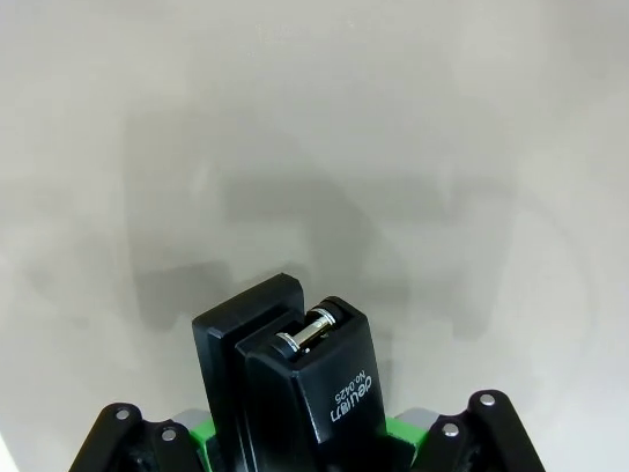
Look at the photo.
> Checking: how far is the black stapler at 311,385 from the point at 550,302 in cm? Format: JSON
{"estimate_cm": 11.1}
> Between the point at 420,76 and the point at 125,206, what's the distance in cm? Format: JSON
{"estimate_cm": 10.8}
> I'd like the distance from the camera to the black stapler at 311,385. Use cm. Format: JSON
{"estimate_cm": 8.7}
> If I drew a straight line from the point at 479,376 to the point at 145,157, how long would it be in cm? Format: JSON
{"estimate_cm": 15.1}
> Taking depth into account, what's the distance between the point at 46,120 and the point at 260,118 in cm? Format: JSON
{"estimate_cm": 8.0}
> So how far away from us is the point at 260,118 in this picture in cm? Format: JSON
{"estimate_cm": 12.8}
